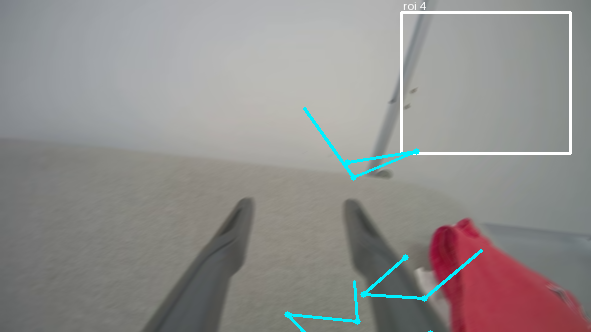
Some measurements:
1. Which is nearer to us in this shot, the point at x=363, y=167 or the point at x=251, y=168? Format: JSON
{"estimate": "point at x=251, y=168"}
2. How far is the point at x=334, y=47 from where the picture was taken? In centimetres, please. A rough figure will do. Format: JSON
{"estimate_cm": 45}
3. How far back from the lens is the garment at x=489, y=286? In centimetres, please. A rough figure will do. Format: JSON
{"estimate_cm": 18}
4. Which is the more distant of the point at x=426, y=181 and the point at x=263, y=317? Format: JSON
{"estimate": "point at x=426, y=181"}
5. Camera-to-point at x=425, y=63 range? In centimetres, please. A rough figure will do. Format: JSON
{"estimate_cm": 52}
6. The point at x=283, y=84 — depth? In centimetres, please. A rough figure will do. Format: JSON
{"estimate_cm": 48}
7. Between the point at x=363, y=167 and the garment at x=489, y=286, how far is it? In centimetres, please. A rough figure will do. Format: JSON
{"estimate_cm": 41}
